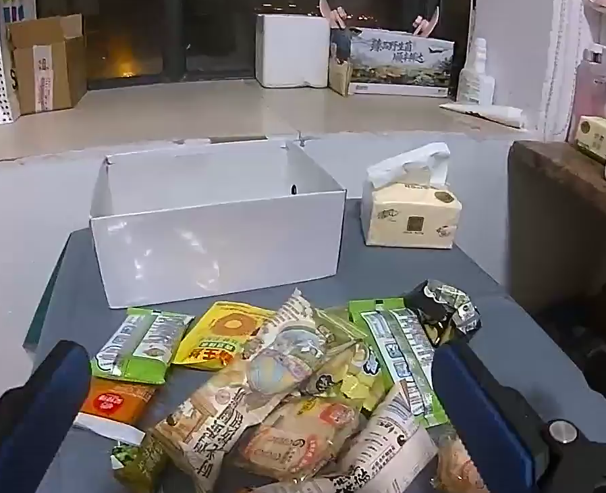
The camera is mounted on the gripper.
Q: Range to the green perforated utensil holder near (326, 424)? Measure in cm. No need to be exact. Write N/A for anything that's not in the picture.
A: N/A
